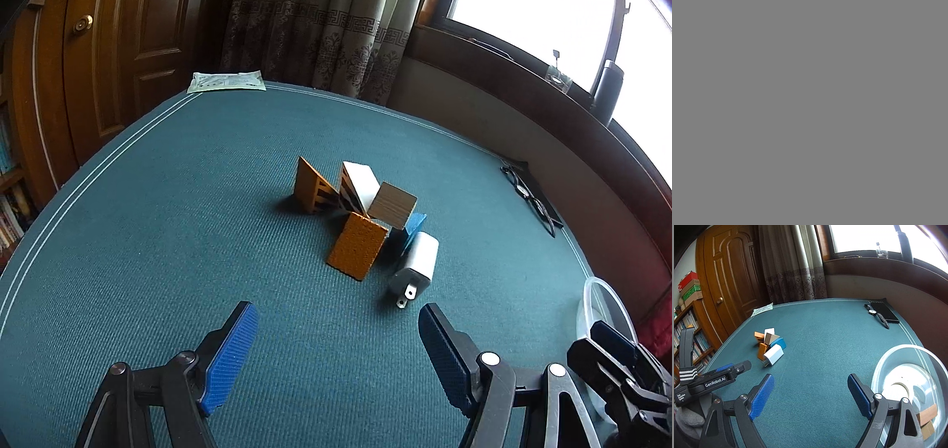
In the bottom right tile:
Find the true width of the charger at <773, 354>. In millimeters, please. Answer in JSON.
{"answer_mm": 32}
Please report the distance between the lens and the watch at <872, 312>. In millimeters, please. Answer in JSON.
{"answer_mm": 334}
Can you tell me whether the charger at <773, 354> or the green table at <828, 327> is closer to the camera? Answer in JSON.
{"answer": "charger"}
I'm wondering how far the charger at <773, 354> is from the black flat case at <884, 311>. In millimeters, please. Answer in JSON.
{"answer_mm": 409}
